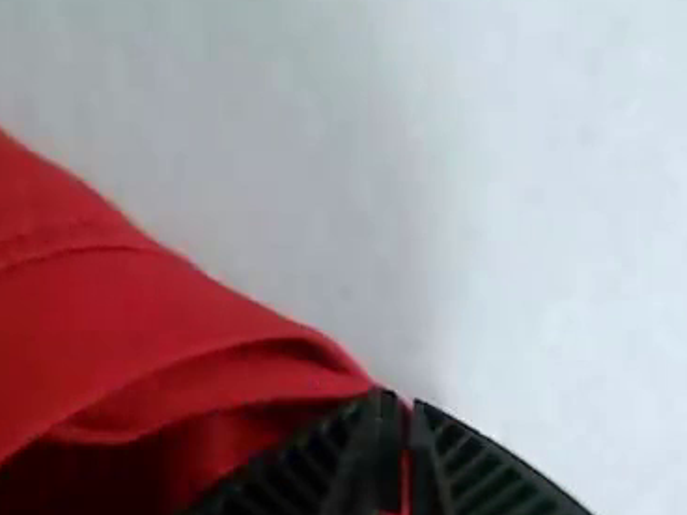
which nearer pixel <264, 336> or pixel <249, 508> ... pixel <249, 508>
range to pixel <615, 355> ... 5 inches
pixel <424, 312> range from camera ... 5 inches
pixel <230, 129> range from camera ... 5 inches
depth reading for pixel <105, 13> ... 5 inches
